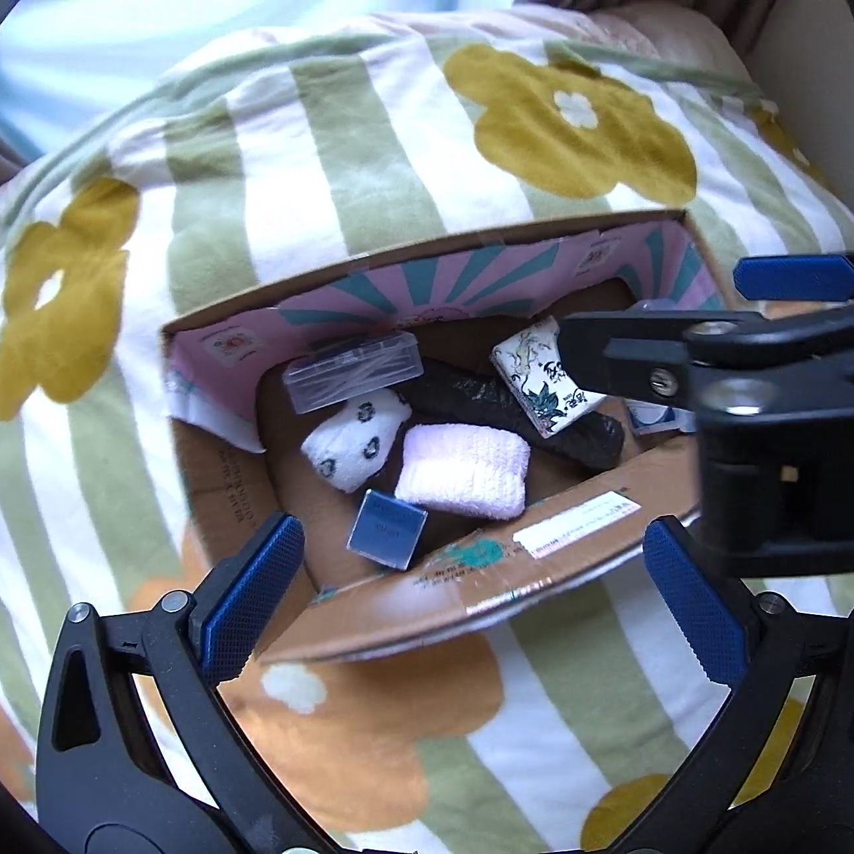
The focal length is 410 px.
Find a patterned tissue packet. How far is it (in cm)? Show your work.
Position in the image: (527, 362)
Endpoints: (518, 333), (575, 420)
Apparent size = √((575 − 518)² + (420 − 333)²) = 104 px
Physical size ≈ 6.5 cm
Depth = focal length × physical size ÷ apparent size = 410 × 6.5 ÷ 104 = 25.6 cm
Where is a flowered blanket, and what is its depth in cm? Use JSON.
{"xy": [269, 164], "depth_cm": 26.4}
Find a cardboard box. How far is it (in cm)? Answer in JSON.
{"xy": [473, 573], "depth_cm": 19.9}
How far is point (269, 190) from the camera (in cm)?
26.0
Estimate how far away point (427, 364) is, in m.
0.255
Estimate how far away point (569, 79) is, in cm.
32.8
